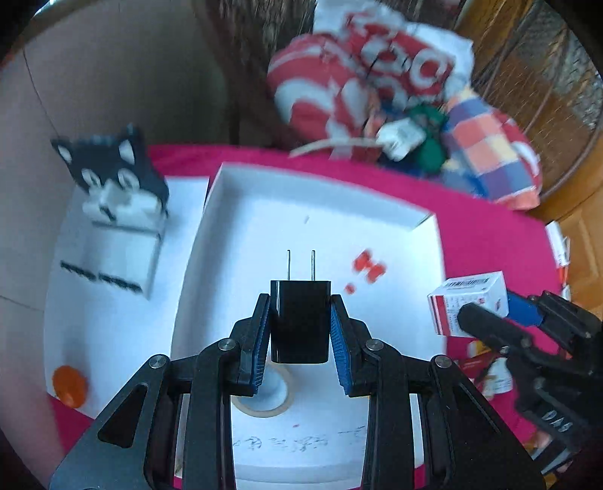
1. Is the glossy black plastic plug adapter at pixel column 300, row 324 further away from the camera than point column 326, row 241? Write 1 for yes and 0 for no.
0
2. Of point column 349, row 260 and point column 175, row 349, which is a longer way from the camera?
Point column 349, row 260
3. Do you think point column 393, row 374 or point column 314, row 400 is closer to the camera?
Point column 393, row 374
4. distance from point column 314, row 400 to the glossy black plastic plug adapter at pixel column 300, row 324 in mm?
136 mm
5. For this image, determine the depth of the shallow white tray at pixel column 302, row 211. Measure in mm.
255 mm
